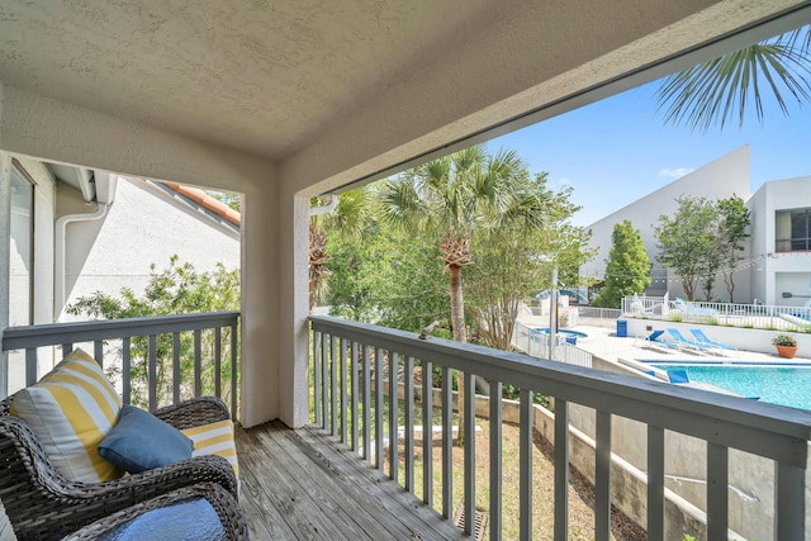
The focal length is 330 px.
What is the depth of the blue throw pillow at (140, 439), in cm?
127.1
